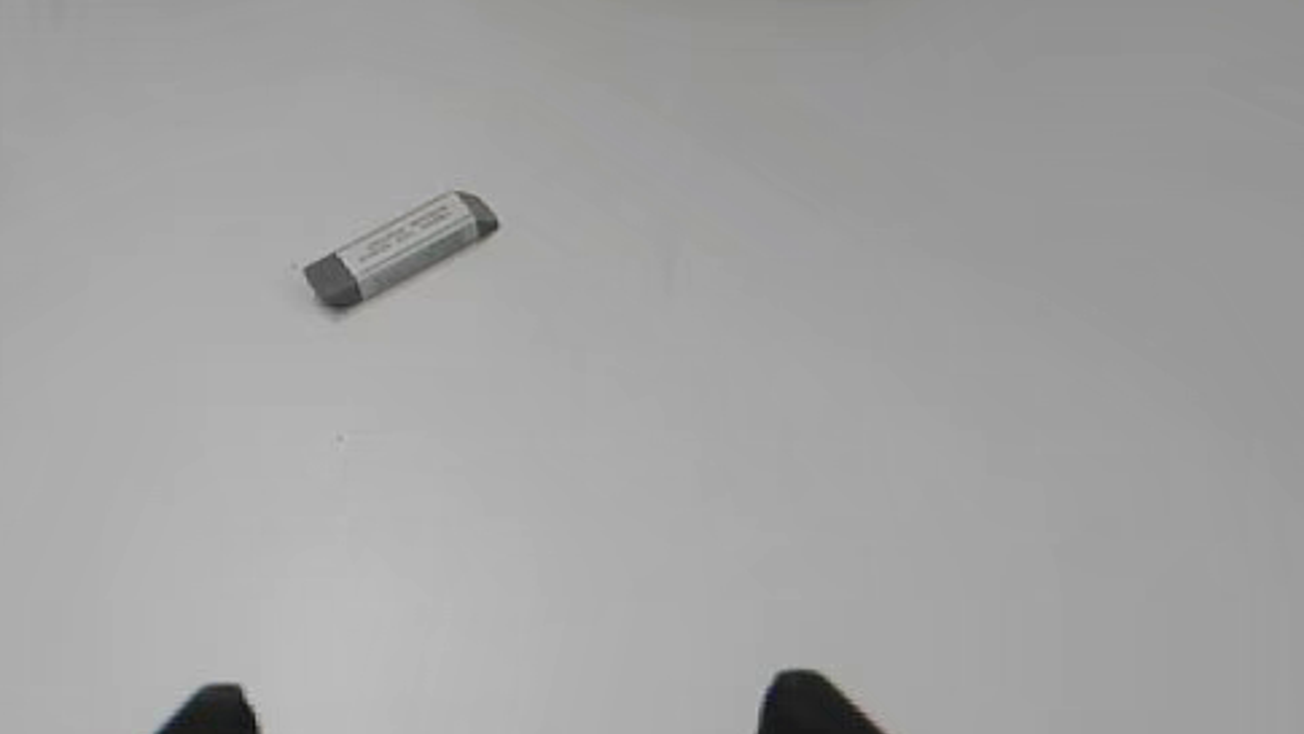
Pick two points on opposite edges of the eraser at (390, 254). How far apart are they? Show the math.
Real size ≈ 6.0 cm
Opposite edges: (318, 292), (484, 205)
Size in pixels = √((484 - 318)² + (292 - 205)²) = 187 px
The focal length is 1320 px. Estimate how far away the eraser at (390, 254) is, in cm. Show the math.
Depth = focal length × real size / size in pixels = 1320 × 6.0 / 187 = 42.4 cm
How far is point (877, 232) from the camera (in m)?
0.417
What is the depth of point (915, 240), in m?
0.415
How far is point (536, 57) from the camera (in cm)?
46.0
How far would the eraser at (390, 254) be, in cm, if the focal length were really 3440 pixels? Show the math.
Depth = focal length × real size / size in pixels = 3440 × 6.0 / 187 = 110.4 cm
